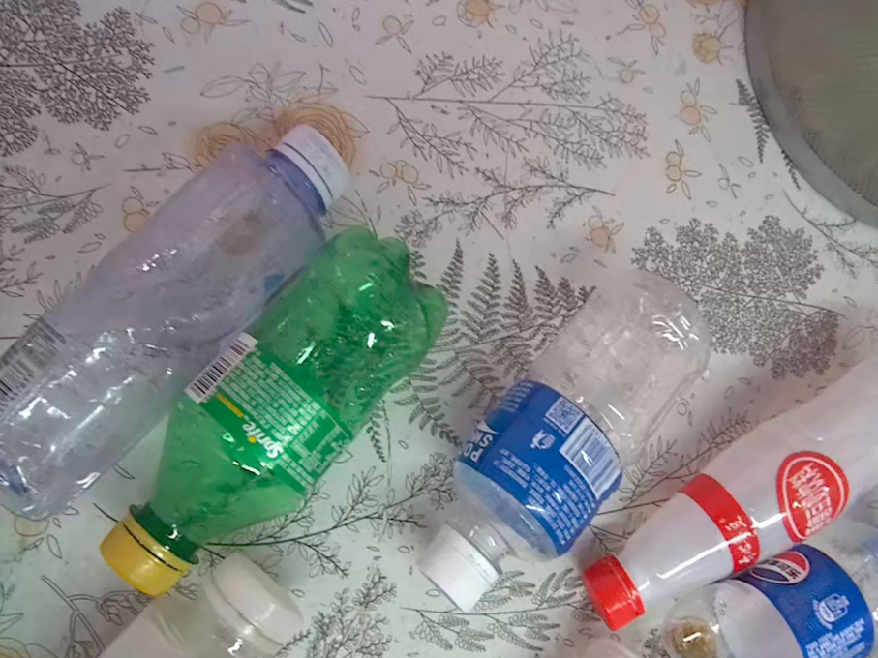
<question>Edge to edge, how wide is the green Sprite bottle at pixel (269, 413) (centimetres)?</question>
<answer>5.7cm</answer>
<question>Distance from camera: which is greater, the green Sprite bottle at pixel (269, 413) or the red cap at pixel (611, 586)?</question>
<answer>the red cap</answer>
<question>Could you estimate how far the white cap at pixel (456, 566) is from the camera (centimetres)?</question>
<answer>26.8cm</answer>
